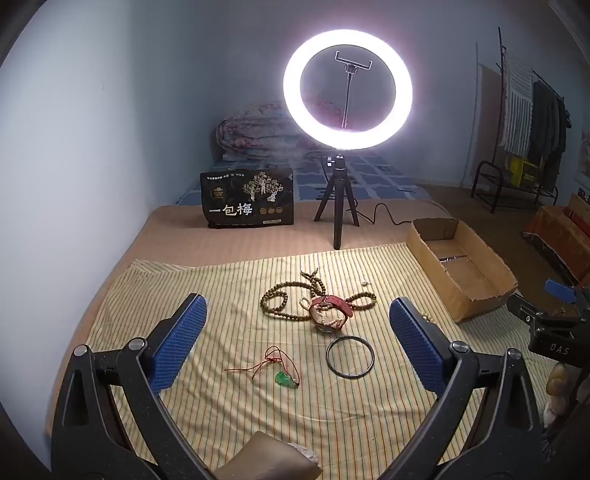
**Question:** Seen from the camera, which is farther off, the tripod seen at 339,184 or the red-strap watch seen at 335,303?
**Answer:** the tripod

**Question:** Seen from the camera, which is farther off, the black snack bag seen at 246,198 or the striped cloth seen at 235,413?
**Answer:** the black snack bag

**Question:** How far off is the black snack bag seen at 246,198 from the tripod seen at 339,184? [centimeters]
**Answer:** roughly 23 cm

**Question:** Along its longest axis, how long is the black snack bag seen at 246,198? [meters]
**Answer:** roughly 0.24 m

